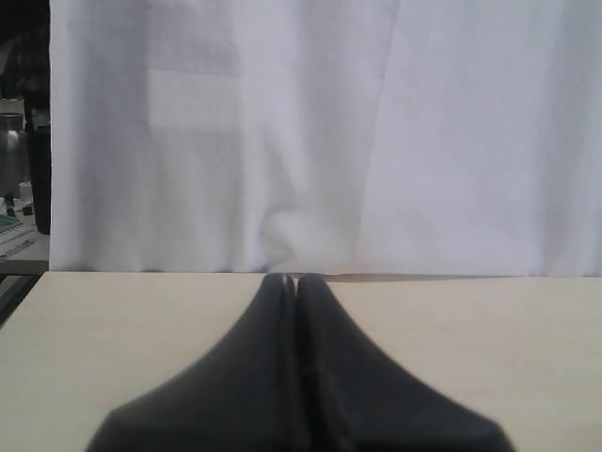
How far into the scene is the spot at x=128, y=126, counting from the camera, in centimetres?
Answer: 58.4 centimetres
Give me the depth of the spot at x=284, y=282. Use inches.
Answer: 4.3 inches
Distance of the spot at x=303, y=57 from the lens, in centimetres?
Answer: 58.5 centimetres
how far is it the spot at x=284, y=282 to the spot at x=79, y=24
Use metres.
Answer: 0.557 metres
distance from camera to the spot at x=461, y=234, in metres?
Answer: 0.690 metres
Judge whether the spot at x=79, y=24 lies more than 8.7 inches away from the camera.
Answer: yes
